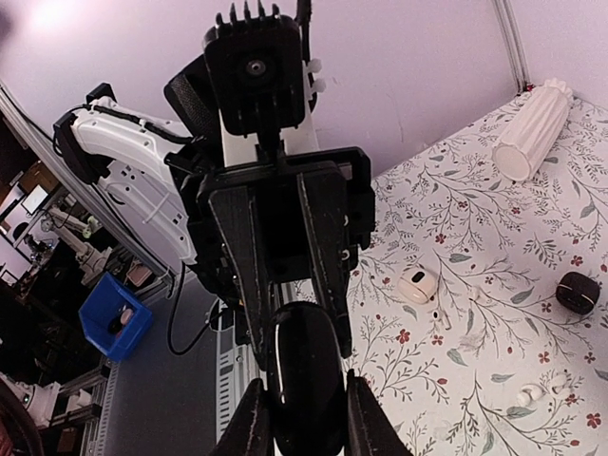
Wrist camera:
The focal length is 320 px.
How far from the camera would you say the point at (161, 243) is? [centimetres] 74.2 cm.
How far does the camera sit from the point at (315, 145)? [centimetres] 17.5 cm.
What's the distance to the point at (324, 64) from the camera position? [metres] 0.576 m.
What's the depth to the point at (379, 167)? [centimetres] 72.6 cm.
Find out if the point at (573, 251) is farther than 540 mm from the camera No.
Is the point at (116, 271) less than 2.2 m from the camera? Yes.
